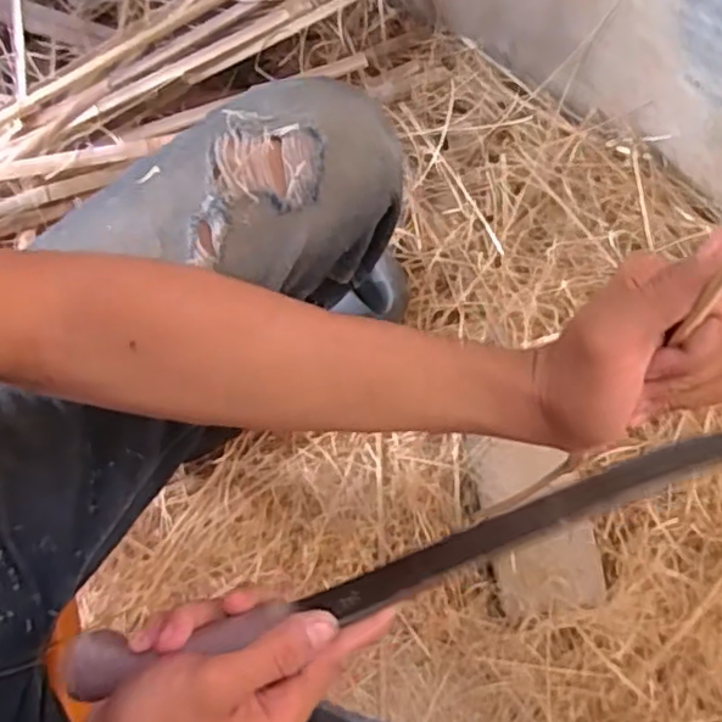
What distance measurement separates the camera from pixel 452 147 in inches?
34.90

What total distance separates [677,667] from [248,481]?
1.555ft

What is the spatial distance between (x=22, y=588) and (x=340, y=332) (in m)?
0.301

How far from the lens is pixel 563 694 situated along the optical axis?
72.3cm

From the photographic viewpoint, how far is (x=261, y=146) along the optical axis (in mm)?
406

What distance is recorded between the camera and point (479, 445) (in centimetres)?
78.1

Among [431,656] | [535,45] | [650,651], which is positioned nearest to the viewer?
[650,651]

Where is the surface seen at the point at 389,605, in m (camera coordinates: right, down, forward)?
(0.015, 0.129, 0.396)

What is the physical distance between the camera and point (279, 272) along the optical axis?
435 millimetres

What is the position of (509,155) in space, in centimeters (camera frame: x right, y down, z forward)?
(17.9, -24.8, 87.4)

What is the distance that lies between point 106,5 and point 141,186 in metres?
0.721

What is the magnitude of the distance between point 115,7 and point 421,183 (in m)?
0.512

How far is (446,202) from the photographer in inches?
33.52

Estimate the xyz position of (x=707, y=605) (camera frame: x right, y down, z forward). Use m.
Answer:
(0.330, 0.232, 0.699)

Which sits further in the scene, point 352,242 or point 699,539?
point 699,539

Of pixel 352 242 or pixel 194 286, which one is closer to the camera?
pixel 194 286

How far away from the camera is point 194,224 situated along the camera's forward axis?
1.374ft

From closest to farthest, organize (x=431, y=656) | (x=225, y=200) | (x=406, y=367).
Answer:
(x=406, y=367) < (x=225, y=200) < (x=431, y=656)

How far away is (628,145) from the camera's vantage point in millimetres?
853

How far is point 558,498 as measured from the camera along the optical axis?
1.389 feet

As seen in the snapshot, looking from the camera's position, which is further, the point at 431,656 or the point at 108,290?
the point at 431,656

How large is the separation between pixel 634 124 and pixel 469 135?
0.194m

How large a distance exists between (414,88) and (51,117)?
1.467 ft
